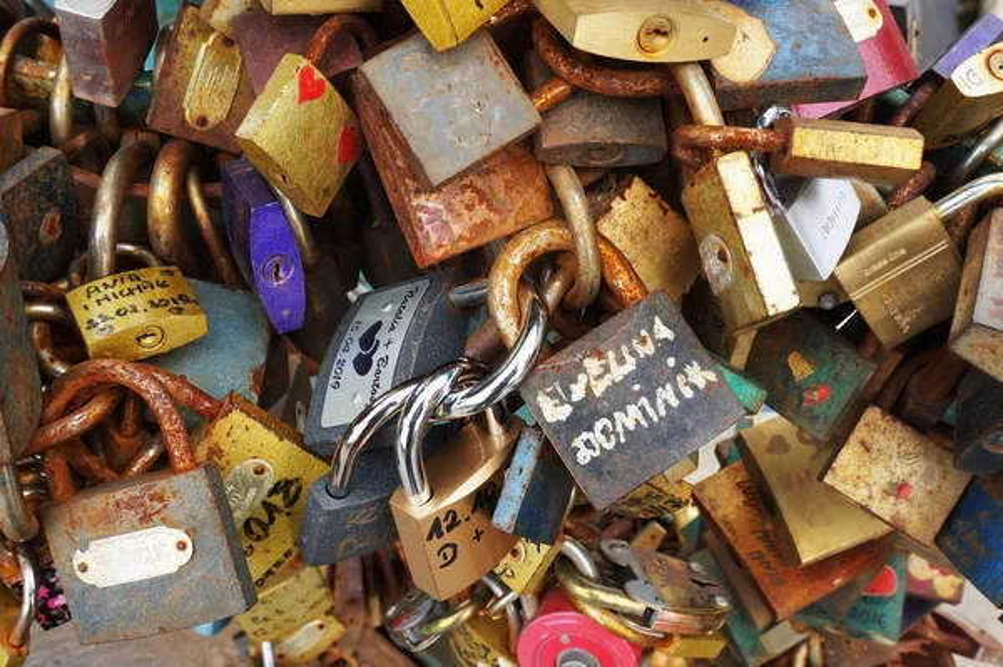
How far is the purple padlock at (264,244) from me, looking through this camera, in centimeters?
45.9
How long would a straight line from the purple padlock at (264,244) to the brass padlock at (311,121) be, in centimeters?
4.8
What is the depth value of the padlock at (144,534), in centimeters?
43.6
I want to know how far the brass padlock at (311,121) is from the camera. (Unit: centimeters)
43.0
